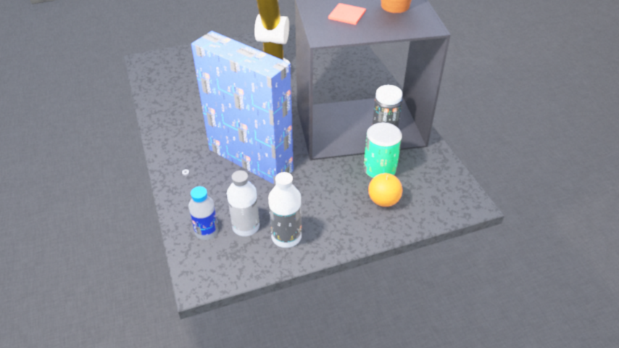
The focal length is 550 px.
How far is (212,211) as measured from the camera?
108.5 centimetres

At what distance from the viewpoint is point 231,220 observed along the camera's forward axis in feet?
3.69

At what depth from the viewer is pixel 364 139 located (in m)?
1.34

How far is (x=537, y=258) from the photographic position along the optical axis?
6.821ft

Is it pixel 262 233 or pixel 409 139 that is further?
pixel 409 139

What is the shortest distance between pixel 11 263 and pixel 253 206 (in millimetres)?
1420

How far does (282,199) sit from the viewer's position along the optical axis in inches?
40.43

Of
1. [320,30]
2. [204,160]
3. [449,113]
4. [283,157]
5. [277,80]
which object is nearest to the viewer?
[277,80]

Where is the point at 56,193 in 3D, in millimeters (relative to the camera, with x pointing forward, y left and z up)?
(2314, 1059, -81)

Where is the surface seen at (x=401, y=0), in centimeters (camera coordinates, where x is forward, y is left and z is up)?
(115.2, -19.2, 36.1)

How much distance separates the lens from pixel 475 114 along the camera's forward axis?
2688mm

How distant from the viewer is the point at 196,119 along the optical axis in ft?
4.59

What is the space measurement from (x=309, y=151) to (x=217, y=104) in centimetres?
24.3

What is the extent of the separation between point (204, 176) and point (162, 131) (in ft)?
0.66

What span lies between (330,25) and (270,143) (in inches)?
10.72

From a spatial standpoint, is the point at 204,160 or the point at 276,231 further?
the point at 204,160

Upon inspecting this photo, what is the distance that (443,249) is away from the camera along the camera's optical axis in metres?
2.11
